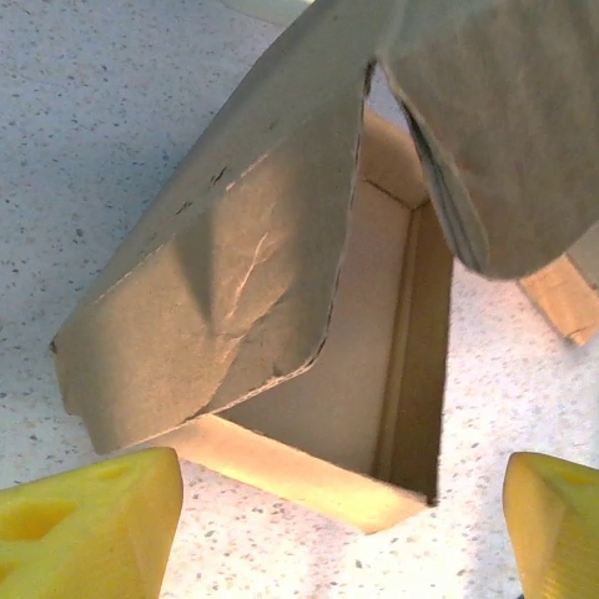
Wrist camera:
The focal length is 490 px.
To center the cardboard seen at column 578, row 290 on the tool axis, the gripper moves 202 mm right and 110 mm down.
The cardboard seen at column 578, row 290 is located 387 mm from the end effector's fingertips.
